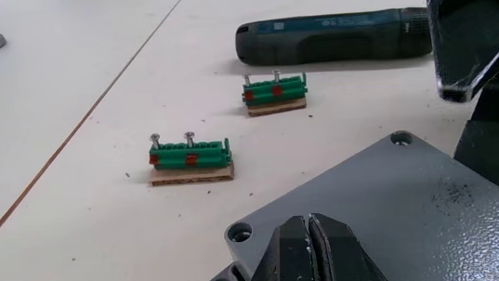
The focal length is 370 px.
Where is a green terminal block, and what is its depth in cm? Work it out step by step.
Position in the image: (191, 155)
Opposite edges: (149, 152), (229, 149)
Size in the image = √((229 - 149)² + (152 - 149)²) = 80 px
Physical size ≈ 4.7 cm
Distance from the camera = focal length · physical size / size in the image = 370 · 4.7 / 80 = 21.7 cm
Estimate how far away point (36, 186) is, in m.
0.23
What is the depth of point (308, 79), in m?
0.30
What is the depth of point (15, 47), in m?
0.43
